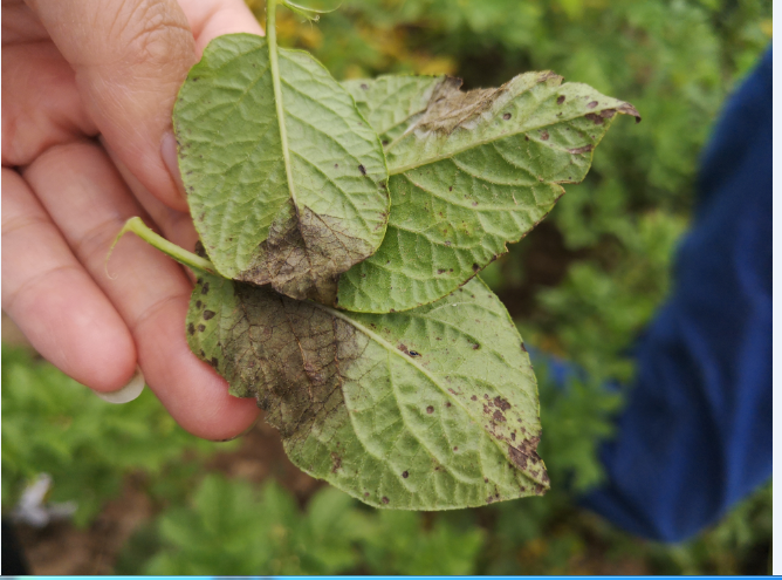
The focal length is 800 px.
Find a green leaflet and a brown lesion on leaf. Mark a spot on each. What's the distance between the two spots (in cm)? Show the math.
Green leaflet: pixel (384, 390), depth ~ 16.4 cm
Brown lesion on leaf: pixel (306, 256), depth ~ 16.0 cm
Offset in the image plane ~ 3.1 cm
Depth offset = 16.4 - 16.0 = 0.4 cm
Total distance = sqrt(offset in the image plane**2 + depth offset**2) = sqrt(3.1**2 + 0.4**2) = 3.1 cm
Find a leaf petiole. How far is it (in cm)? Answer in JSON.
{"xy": [163, 246], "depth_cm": 16.3}
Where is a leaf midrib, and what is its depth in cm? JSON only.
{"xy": [413, 364], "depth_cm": 16.4}
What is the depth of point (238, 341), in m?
0.168
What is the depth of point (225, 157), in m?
0.163
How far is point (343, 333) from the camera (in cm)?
16.7
